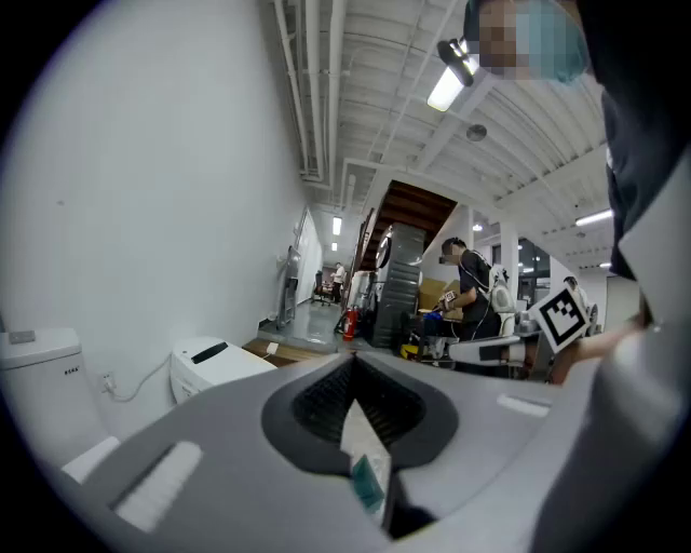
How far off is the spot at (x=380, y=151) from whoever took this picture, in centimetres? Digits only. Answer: 183
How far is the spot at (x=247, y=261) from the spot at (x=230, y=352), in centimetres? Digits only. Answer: 82
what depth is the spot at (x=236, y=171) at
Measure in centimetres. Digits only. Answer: 87
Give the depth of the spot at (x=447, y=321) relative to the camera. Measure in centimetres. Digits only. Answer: 125
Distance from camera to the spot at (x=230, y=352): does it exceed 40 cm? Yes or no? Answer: Yes.
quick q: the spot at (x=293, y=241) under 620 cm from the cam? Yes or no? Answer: Yes.
